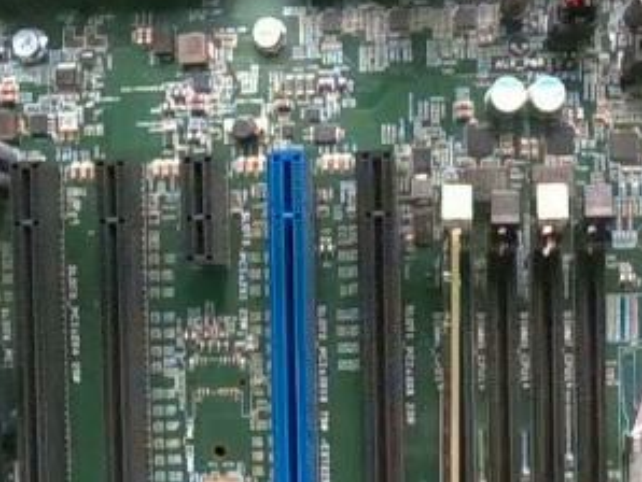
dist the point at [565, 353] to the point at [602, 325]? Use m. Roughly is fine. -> 0.01
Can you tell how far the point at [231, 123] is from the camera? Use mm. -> 208
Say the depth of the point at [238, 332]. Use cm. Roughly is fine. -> 21
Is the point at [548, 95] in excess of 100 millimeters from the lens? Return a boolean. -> True
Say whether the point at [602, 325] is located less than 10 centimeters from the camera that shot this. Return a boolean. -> False
